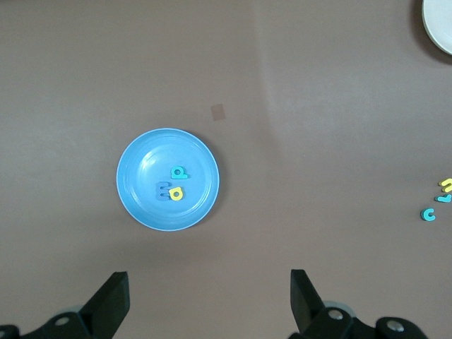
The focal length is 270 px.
### If I want the fingers aimed exactly at the blue plate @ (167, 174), how do I shift them without going forward? In mm, please. No need to be exact.
Jog 111mm to the left and 25mm up.

### Compute the distance along the gripper's forward axis from the finger tips to the blue plate. In mm, please. No need to be exact.
380mm forward.

